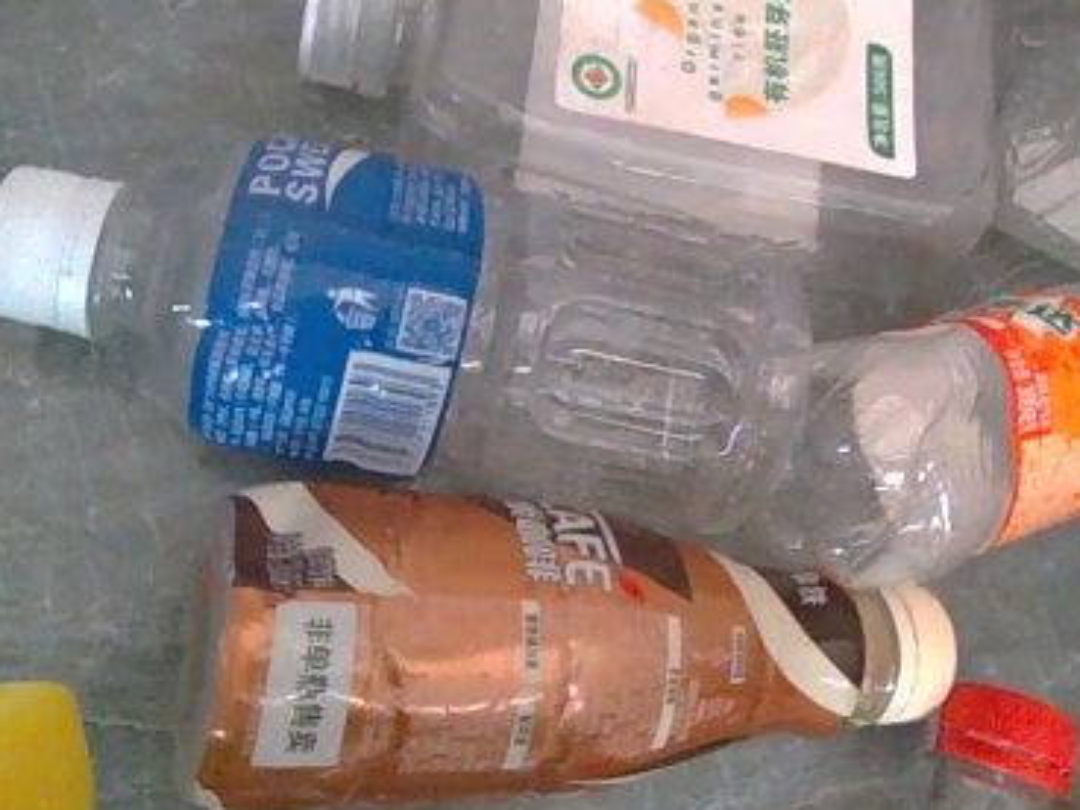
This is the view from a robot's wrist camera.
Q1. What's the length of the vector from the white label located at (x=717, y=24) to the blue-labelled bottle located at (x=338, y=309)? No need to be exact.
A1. 112 mm

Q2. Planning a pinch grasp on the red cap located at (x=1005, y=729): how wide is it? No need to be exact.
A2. 16 mm

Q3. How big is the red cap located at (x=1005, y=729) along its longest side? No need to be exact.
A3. 30 mm

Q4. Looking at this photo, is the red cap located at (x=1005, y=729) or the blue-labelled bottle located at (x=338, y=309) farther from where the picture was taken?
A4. The red cap

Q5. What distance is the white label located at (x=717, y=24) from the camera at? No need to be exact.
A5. 264 mm

